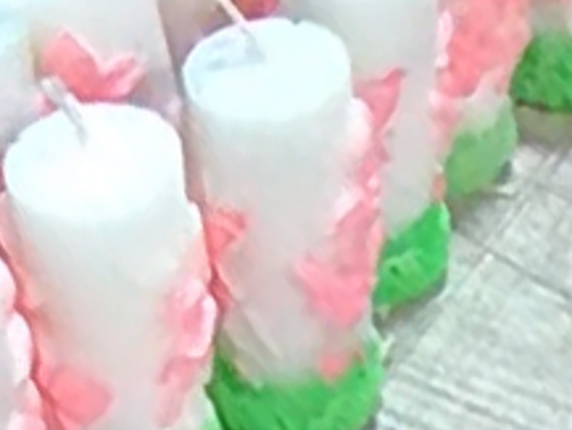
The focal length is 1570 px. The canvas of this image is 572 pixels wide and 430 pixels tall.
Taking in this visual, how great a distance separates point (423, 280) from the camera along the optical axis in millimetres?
425

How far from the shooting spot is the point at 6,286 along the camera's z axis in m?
0.31

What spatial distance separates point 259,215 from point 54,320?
0.167ft

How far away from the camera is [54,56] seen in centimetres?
36.2

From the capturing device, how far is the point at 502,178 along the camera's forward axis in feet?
1.53

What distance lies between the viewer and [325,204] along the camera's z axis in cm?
34.5

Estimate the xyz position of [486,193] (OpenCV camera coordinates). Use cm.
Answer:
(5.8, -0.6, 46.2)

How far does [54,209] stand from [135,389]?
0.148ft

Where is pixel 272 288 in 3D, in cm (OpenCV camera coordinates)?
(-0.3, 1.7, 35.4)

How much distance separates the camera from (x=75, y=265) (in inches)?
12.54

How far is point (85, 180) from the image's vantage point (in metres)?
0.32

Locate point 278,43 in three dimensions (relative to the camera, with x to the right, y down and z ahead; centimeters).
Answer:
(-0.2, -3.7, 34.3)

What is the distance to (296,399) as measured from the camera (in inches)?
14.68

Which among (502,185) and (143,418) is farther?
(502,185)

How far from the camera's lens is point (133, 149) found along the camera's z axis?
1.036 feet

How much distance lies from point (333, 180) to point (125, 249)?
0.05 meters

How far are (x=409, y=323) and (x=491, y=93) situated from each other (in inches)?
2.77

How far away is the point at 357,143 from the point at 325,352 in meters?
0.05

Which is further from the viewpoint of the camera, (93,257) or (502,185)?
(502,185)

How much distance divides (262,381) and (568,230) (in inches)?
4.80
